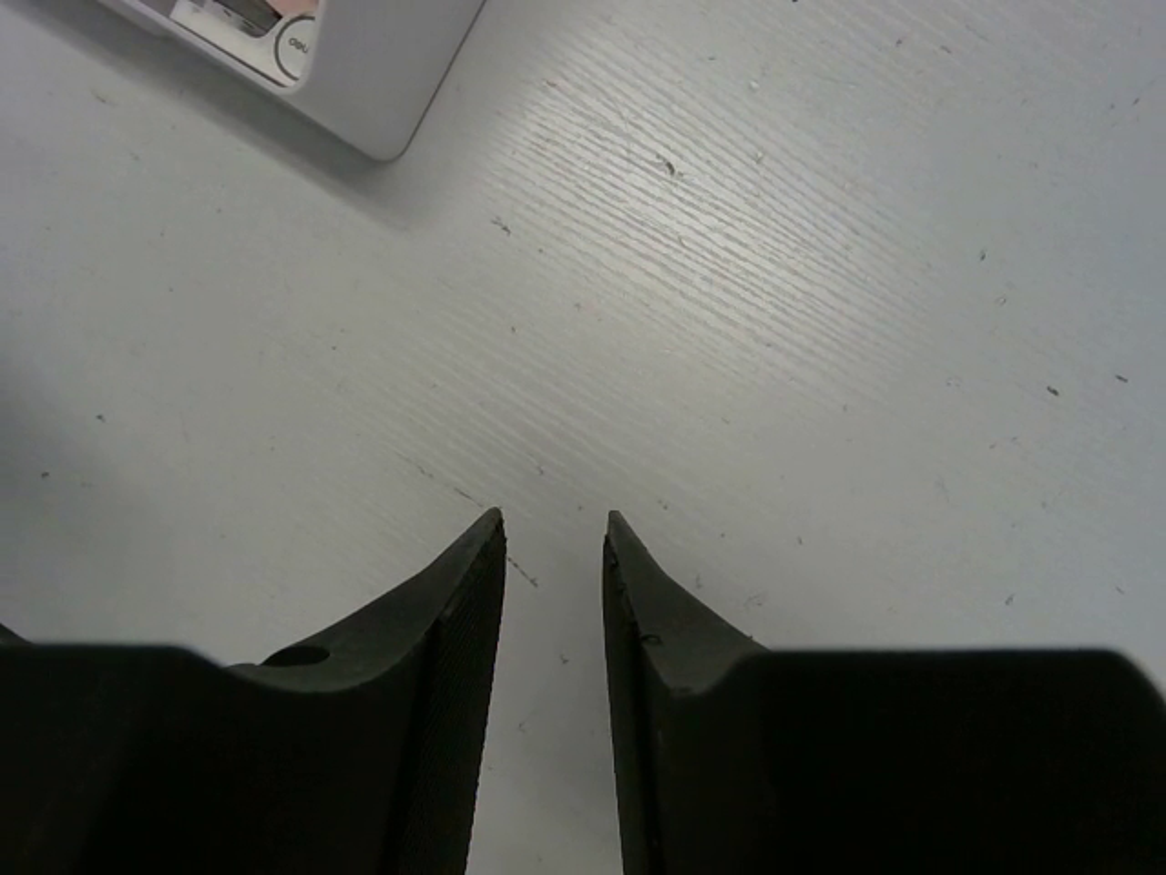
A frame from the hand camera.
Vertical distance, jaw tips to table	0.111 metres
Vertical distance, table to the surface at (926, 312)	0.000 metres
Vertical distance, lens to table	0.256 metres
